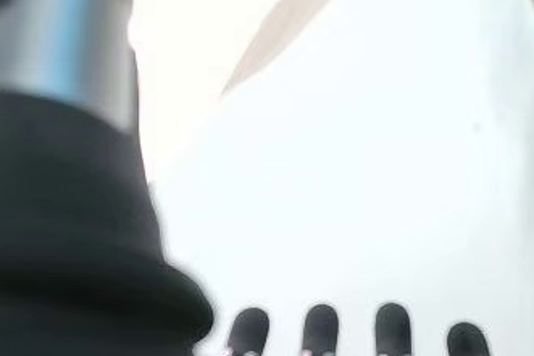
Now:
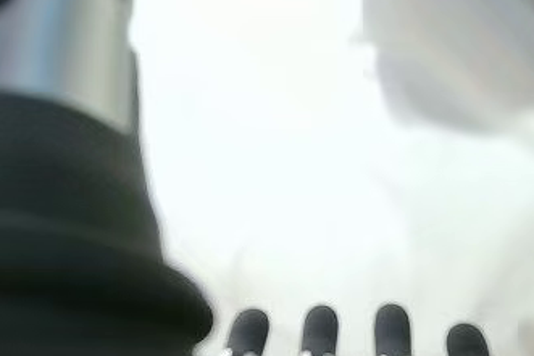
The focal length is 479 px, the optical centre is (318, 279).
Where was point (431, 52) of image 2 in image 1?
out of view
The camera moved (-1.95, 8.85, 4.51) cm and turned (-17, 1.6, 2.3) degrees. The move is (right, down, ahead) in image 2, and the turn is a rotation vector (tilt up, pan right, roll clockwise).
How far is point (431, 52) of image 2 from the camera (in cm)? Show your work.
Match in image 1: out of view, so can't triangulate
Estimated depth ≈ 28.0 cm
